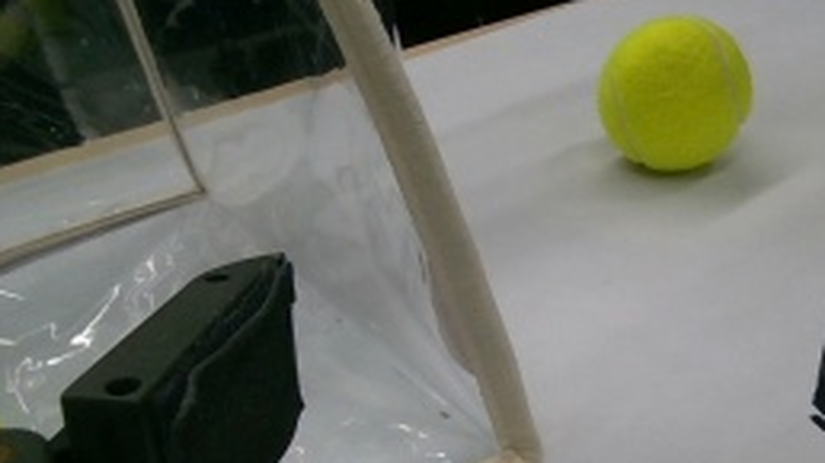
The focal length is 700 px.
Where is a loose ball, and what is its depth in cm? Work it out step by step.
Position in the image: (676, 91)
Endpoints: (604, 129), (747, 58)
Apparent span = √((747 − 604)² + (129 − 58)²) = 160 px
Real span ≈ 6.6 cm
Distance = focal length × real span / apparent span = 700 × 6.6 / 160 = 28.9 cm
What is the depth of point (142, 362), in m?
0.07
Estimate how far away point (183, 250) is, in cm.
29.8
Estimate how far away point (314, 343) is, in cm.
23.7
